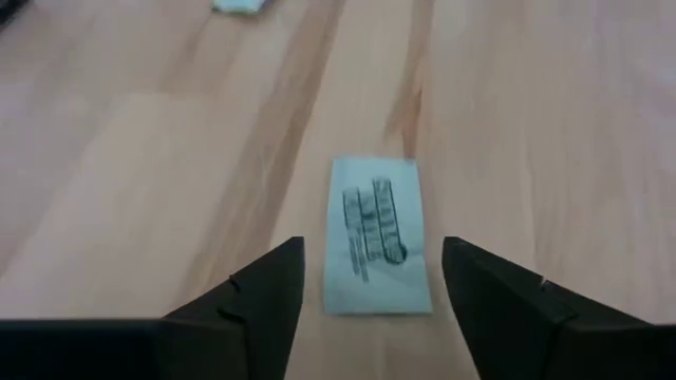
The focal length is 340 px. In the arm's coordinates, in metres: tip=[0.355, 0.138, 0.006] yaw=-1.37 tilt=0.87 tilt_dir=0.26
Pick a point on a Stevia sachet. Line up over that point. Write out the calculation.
Stevia sachet: at (375, 234)
Spot straight below the gripper: (371, 262)
Offset right in the picture ≈ 0.001 m
Offset up in the picture ≈ 0.011 m
Picture right, in the arm's axes = (cos(yaw), sin(yaw)) = (cos(-1.37), sin(-1.37)) = (0.199, -0.980)
Picture up, in the arm's axes = (-sin(yaw), cos(yaw)) = (0.980, 0.199)
Move = offset right × picture right + offset up × picture up = 0.001 × (0.199, -0.980) + 0.011 × (0.980, 0.199) = (0.011, 0.001) m
New position = tip + move = (0.355, 0.138) + (0.011, 0.001) = (0.366, 0.139) m
Distance to move = √(0.011² + 0.001²) = 0.011 m
Lined up to begin with (within 0.02 m)? 0.011 < 0.02, so yes
